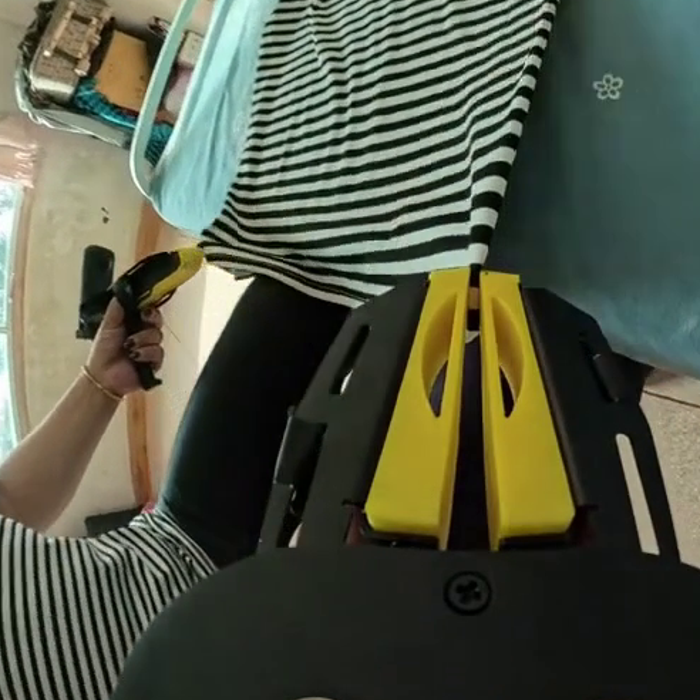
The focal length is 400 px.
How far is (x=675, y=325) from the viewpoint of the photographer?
0.195m

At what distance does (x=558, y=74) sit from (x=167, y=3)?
8.266ft

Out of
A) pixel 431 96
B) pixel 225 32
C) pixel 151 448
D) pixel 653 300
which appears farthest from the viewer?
pixel 151 448

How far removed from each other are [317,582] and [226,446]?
44.6 centimetres

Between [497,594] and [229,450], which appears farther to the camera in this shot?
[229,450]

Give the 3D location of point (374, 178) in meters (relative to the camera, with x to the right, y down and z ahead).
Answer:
(0.019, -0.170, 0.377)

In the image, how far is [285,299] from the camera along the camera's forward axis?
18.89 inches

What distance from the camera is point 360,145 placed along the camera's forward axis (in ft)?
1.304

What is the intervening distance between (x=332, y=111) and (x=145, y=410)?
12.242 ft

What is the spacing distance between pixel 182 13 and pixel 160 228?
102.84 inches

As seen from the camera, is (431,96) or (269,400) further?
(269,400)

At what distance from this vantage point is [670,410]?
2.067 ft

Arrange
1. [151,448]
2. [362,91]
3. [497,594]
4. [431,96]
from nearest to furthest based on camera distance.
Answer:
[497,594] < [431,96] < [362,91] < [151,448]

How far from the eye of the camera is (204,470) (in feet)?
1.574

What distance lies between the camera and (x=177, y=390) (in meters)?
3.003

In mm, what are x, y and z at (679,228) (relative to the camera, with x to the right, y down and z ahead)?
(205, -73, 183)

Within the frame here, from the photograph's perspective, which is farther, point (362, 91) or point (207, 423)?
point (207, 423)

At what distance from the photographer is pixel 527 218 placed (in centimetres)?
26.9

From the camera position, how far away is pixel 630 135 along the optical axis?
0.203 meters

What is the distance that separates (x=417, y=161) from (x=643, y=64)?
0.217 meters

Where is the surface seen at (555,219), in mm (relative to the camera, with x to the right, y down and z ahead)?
(147, -94, 251)

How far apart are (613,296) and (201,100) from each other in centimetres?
101.5

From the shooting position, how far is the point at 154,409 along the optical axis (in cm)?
344.6
